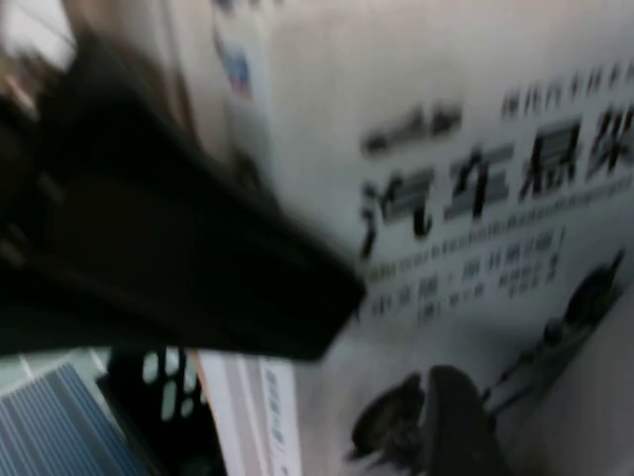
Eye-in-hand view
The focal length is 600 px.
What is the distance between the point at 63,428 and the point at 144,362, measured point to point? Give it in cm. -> About 5.6 centimeters
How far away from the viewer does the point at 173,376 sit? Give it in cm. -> About 32.9 centimeters
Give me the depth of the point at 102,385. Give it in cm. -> About 31.3 centimeters
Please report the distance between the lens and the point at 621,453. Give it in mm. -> About 121 millimeters
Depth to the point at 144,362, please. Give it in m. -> About 0.330 meters
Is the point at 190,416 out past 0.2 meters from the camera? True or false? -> True
